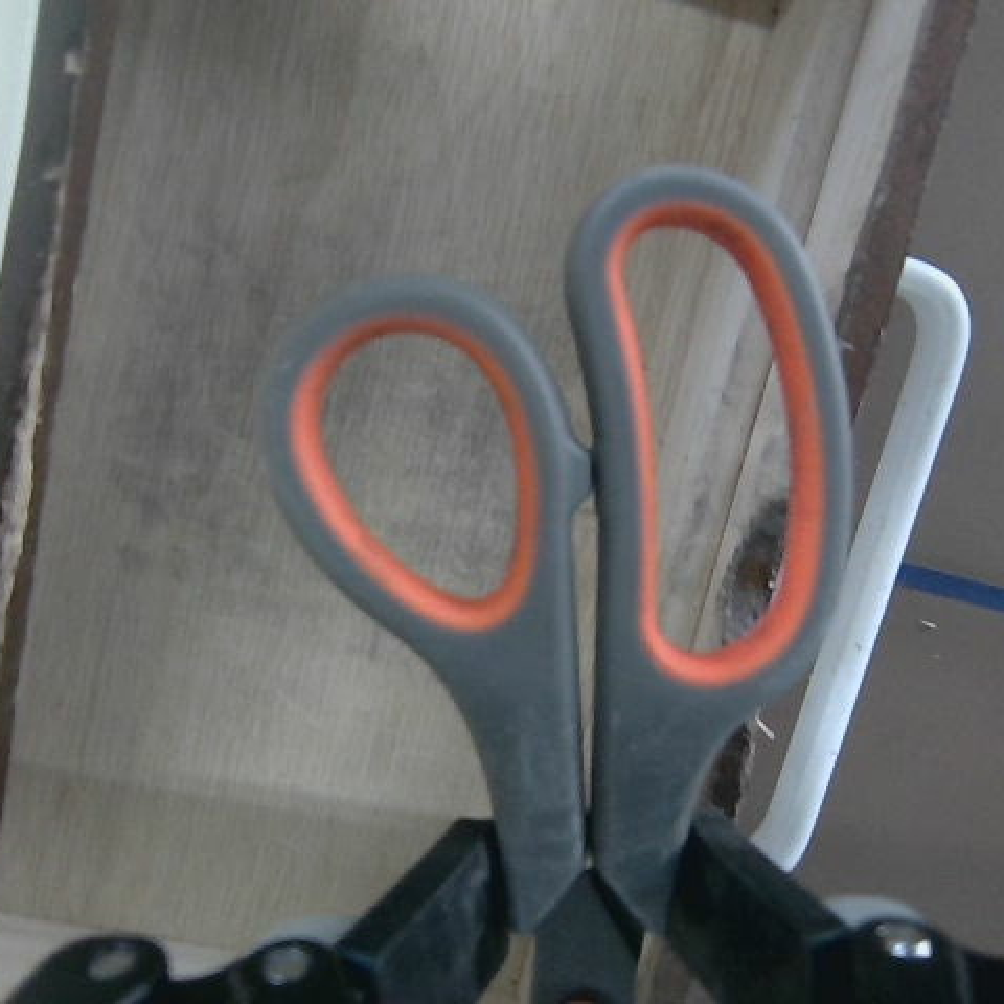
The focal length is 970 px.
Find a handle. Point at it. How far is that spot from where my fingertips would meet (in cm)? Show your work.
Where the fingertips would meet: pixel (580, 854), depth ~ 16.0 cm
Handle: pixel (668, 701), depth ~ 13.6 cm
Ahead = object depth - fingertip depth = 13.6 - 16.0 = -2.4 cm
Right of the fingertips ~ 1.0 cm
Down from the fingertips ~ -3.0 cm
Straight-line distance = sqrt(ahead**2 + right**2 + down**2) = sqrt((-2.4)**2 + 1.0**2 + (-3.0)**2) = 4.0 cm
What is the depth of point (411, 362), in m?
0.26
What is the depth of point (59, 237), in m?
0.17
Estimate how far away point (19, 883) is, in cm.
27.2
